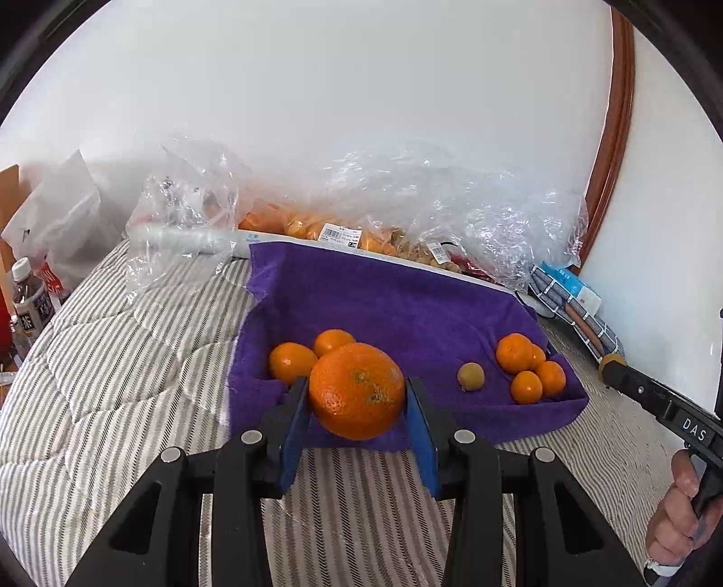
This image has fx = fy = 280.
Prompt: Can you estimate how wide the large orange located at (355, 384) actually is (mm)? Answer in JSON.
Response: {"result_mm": 38}

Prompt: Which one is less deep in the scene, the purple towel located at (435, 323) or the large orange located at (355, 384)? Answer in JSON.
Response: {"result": "large orange"}

